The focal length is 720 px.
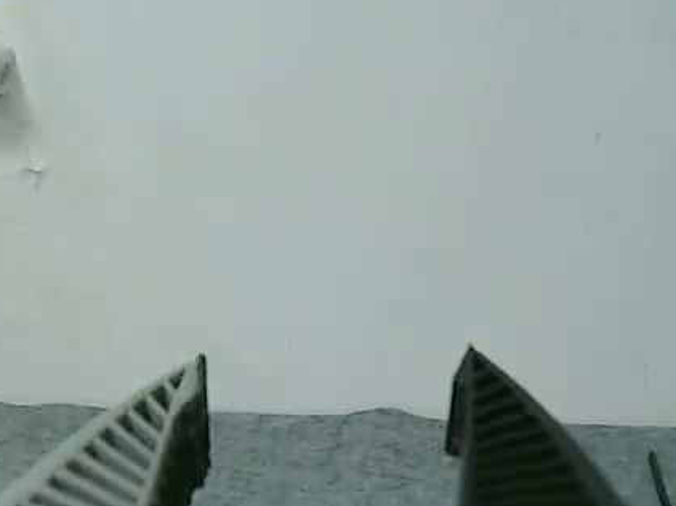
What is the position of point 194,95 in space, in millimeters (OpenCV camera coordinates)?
(-92, -101, 456)

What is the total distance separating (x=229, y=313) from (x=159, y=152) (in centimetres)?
11.7

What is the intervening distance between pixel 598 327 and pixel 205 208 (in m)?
0.254

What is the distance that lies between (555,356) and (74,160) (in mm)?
337

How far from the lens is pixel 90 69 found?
46.4 centimetres

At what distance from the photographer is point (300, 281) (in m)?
0.473

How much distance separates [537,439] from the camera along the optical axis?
0.103m

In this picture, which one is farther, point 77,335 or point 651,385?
point 77,335

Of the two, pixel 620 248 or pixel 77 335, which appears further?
pixel 77 335

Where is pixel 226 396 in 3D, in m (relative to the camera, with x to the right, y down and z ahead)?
(-0.078, 0.101, 0.504)

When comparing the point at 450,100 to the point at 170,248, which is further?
the point at 170,248

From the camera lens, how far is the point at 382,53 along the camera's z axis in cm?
43.1

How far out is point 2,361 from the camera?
0.529 m

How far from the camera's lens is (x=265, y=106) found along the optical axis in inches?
17.73

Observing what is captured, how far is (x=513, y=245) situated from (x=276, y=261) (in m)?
0.148

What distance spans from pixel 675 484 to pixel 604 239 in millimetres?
138

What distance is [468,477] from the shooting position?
97mm

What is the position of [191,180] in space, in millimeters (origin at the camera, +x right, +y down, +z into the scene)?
(-97, -48, 470)

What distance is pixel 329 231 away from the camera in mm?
461

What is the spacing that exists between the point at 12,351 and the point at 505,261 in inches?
14.17

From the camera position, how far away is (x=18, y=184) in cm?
49.1
